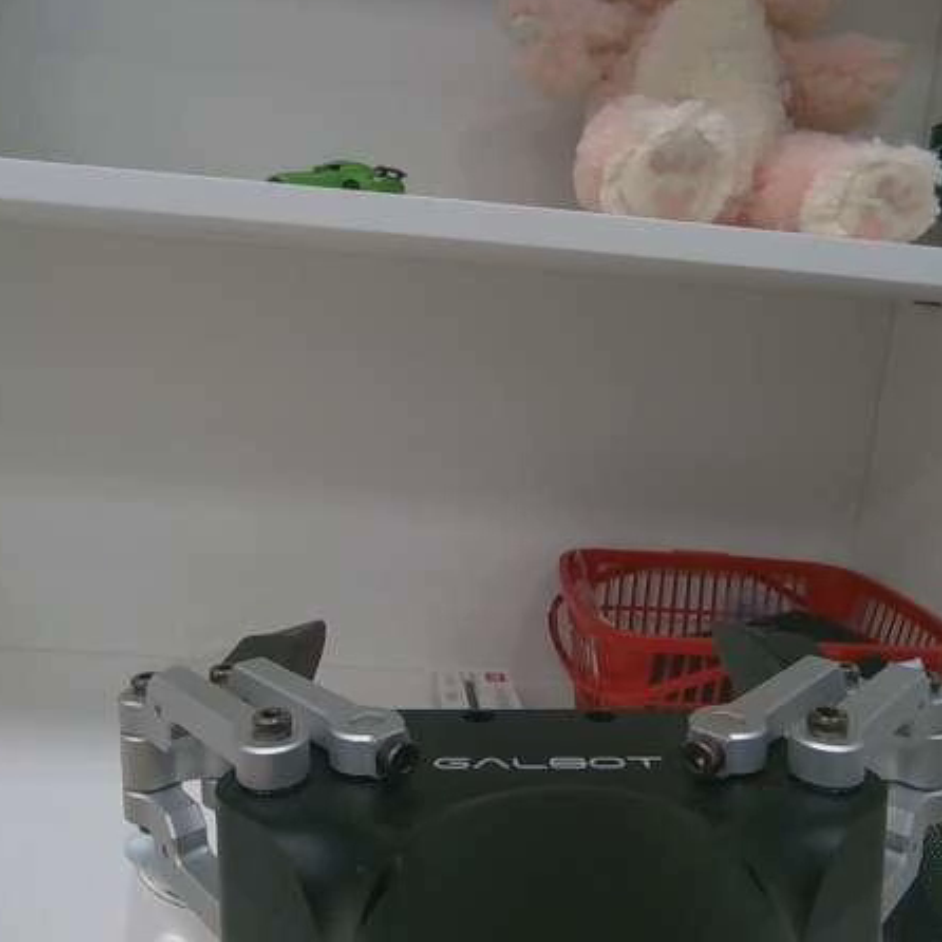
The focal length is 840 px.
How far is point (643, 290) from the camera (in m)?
0.633
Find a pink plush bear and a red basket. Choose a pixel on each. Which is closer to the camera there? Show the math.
Pink plush bear: at (683, 39), depth: about 49.7 cm
Red basket: at (683, 598), depth: about 67.0 cm
Comparison: 49.7 < 67.0
Closer: pink plush bear
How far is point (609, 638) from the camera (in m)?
0.503
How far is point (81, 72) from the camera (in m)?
0.584
